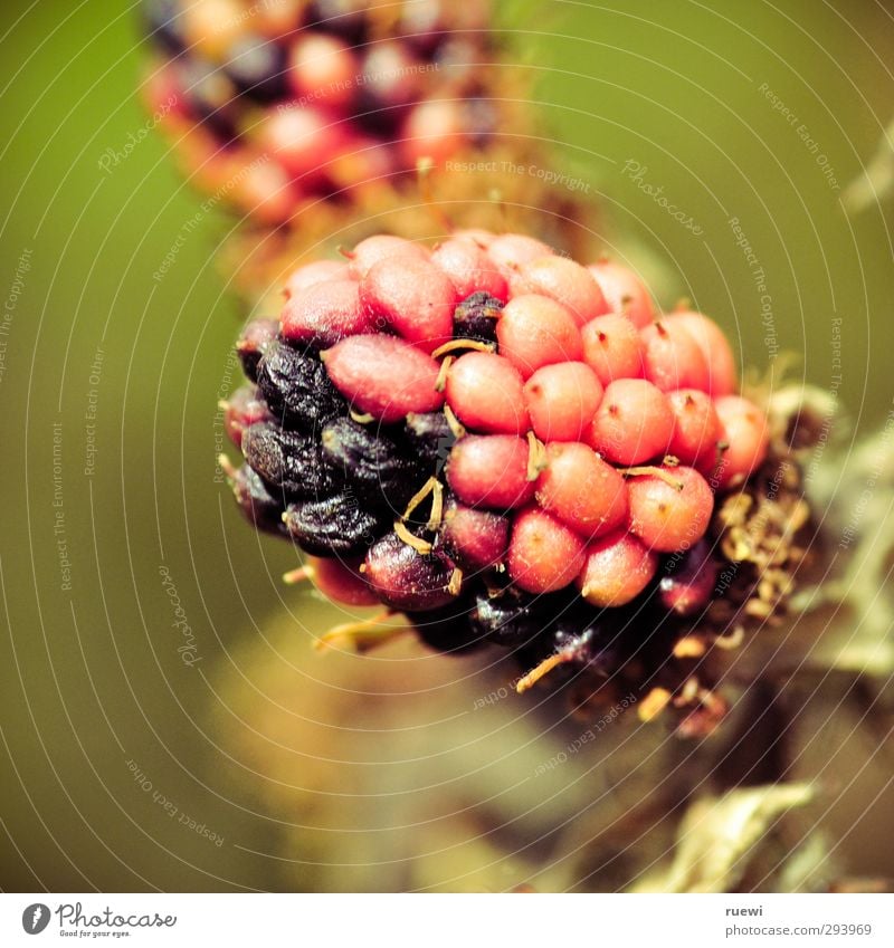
- What's the camera depth reading for the mulberry fruit @ <502, 455>? Use inches. Round it. Just the number.
= 2
